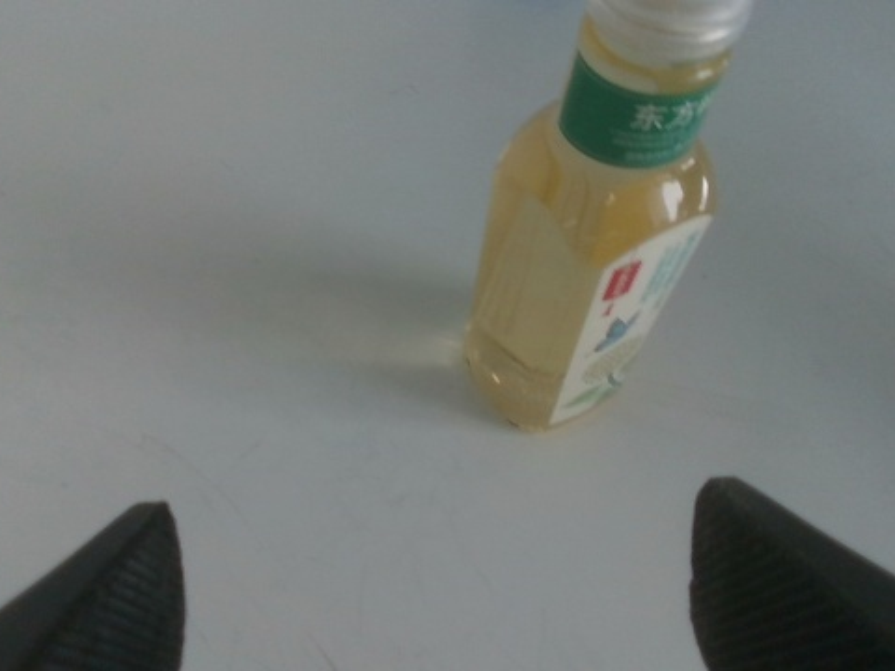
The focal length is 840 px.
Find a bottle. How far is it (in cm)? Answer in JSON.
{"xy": [599, 215], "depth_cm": 24.3}
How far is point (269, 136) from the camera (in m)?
0.448
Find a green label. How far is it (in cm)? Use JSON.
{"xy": [633, 129], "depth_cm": 22.2}
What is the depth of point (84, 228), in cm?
40.8
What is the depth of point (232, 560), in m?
0.322
